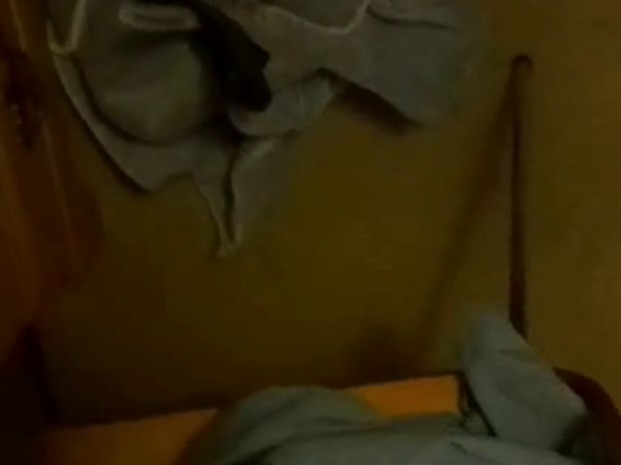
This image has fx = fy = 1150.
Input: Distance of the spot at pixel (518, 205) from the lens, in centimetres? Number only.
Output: 111.5
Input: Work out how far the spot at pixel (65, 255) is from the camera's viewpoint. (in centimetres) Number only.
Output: 109.5
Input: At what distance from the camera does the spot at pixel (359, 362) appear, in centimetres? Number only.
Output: 126.5
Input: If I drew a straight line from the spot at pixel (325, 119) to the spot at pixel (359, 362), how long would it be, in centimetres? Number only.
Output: 27.4
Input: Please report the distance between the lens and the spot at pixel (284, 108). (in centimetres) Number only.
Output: 106.2
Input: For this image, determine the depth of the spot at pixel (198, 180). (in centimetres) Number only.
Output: 118.6
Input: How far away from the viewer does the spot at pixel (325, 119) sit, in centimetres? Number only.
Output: 117.3
